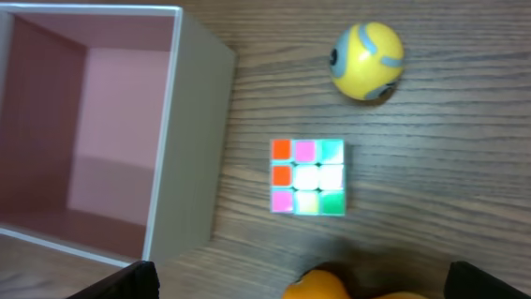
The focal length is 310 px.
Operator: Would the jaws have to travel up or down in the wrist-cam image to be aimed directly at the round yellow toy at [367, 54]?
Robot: up
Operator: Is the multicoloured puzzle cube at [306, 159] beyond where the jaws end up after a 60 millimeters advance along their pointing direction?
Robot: yes
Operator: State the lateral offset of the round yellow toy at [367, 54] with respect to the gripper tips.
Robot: 48 millimeters right
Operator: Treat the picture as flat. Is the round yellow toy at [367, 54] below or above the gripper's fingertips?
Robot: above
